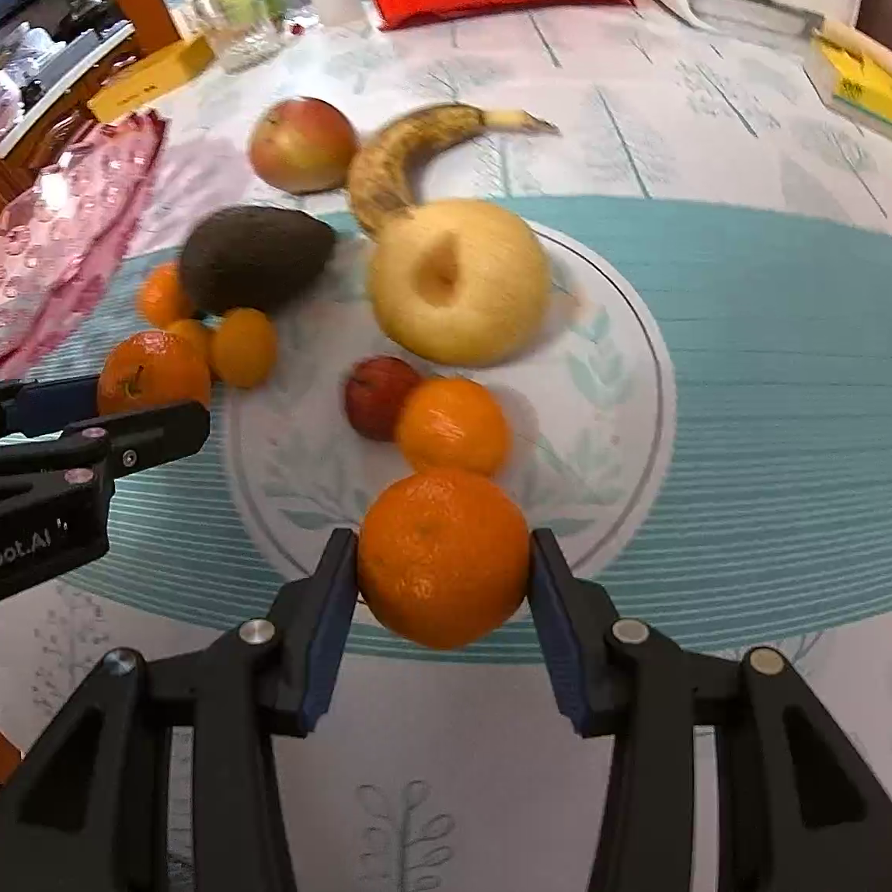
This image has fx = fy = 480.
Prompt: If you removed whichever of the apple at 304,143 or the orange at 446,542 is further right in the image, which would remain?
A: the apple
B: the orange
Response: A: the apple

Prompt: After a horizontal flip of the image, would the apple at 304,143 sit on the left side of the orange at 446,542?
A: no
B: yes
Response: A: no

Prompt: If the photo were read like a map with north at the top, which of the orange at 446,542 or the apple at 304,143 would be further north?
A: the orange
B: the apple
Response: B: the apple

